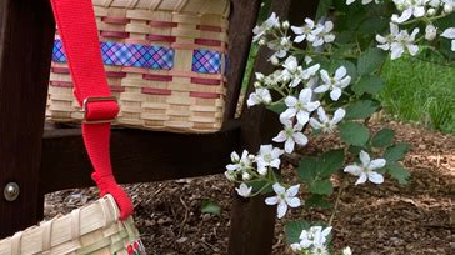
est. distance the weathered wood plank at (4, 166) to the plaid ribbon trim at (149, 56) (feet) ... 0.9
